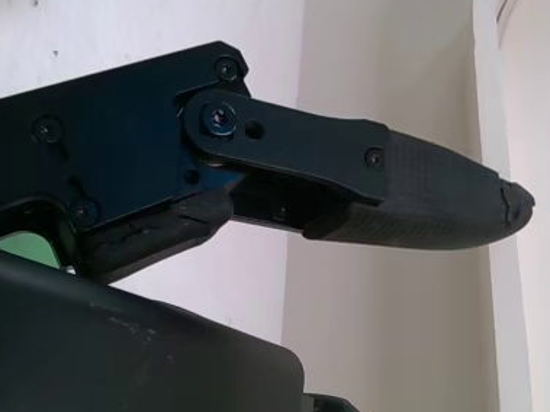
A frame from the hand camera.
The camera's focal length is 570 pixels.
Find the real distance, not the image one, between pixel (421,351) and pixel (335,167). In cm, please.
Around 57.3 cm, point to point.
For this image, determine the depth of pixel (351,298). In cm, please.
About 65.5 cm from the camera.
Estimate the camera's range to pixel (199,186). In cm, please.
8.6 cm from the camera.
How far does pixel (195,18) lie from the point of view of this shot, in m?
About 0.451 m.
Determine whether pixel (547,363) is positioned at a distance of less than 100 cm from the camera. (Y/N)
Y
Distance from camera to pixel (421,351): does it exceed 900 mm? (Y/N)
N
